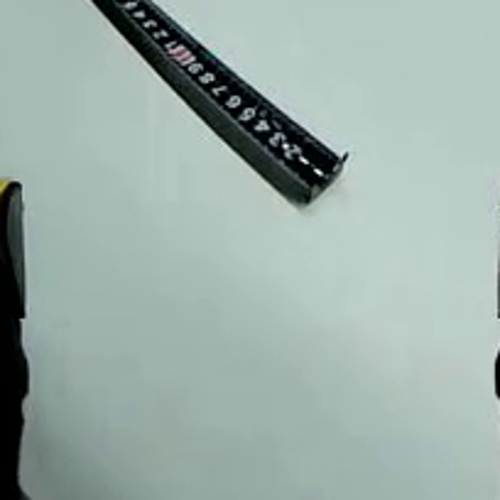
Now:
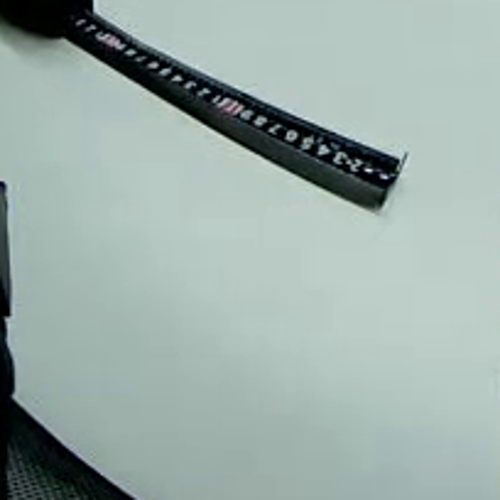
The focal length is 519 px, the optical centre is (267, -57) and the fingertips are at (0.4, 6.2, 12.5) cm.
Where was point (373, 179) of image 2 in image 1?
[305, 173]
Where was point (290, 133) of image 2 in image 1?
[233, 99]
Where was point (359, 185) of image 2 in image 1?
[287, 174]
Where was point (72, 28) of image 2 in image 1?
out of view
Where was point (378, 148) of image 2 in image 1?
[321, 139]
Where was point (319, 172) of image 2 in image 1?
[251, 150]
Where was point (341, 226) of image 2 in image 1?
[259, 214]
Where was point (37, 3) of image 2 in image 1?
out of view
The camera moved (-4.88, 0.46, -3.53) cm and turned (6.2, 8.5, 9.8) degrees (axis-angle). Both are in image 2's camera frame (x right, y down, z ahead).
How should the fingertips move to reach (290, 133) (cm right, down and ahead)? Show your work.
Same point in image 1: (233, 99)
Lens distortion: small
With the camera's turn undone = (233, 99) rotated by (-6.2, -8.5, -9.8) degrees = (186, 176)
Disparity in x = 186 - 290 = -104 px
Pixels from centre = 186 - 267 = -81 px
Depth = (focal length * move right - pixels from centre * move ahead) / disparity = (519 * (-4.88) - (-81) * (-3.53)) / (-104) = (-2532.72 - 285.93) / (-104) = -2818.65 / (-104) = 27.1 cm
Right of the camera ≈ 1.3 cm
Down from the camera ≈ 10.4 cm
Offset = (right, down, depth) - fingertips = (1.3, 10.4, 27.1) - (0.4, 6.2, 12.5) = (0.9, 4.2, 14.6) cm
Is that point where the fingertips would close? no
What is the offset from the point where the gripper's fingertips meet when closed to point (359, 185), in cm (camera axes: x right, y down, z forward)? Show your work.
Same point in image 1: (287, 174)
Lens distortion: significant, but it mostly cancels in the depth
With the camera's turn undone = (287, 174) rotated by (-6.2, -8.5, -9.8) degrees = (255, 244)
Disparity in x = 255 - 359 = -104 px
Pixels from centre = 255 - 267 = -12 px
Depth = (focal length * move right - pixels from centre * move ahead) / disparity = (519 * (-4.88) - (-12) * (-3.53)) / (-104) = (-2532.72 - 42.36) / (-104) = -2575.08 / (-104) = 24.8 cm
Right of the camera ≈ 4.8 cm
Down from the camera ≈ 12.7 cm
Offset = (right, down, depth) - fingertips = (4.8, 12.7, 24.8) - (0.4, 6.2, 12.5) = (4.4, 6.5, 12.3) cm
Is that point where the fingertips would close? no
